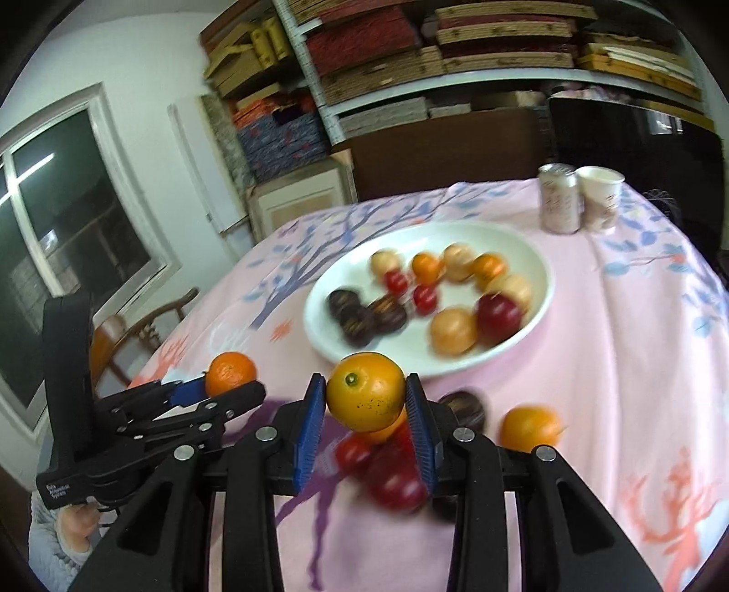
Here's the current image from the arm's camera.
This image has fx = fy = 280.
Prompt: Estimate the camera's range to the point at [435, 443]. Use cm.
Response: 7 cm

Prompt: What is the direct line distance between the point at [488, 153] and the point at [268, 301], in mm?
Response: 986 mm

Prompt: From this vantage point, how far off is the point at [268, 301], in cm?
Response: 42 cm

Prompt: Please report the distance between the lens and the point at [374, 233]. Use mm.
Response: 477 mm

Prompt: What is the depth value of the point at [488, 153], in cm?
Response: 89 cm

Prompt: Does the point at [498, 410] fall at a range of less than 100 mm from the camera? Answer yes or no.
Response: no

